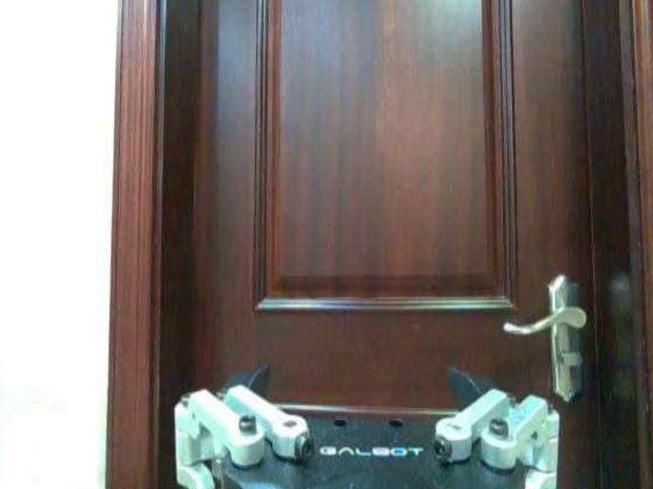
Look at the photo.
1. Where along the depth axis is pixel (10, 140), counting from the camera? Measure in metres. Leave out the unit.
0.705
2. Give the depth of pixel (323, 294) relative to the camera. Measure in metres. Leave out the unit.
0.662
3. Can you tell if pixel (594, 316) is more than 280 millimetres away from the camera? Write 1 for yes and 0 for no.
1
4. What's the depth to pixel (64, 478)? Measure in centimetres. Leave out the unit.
64.5
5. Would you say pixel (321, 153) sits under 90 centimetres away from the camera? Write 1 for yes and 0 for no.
1
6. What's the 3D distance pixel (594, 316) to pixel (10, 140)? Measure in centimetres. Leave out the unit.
103.7
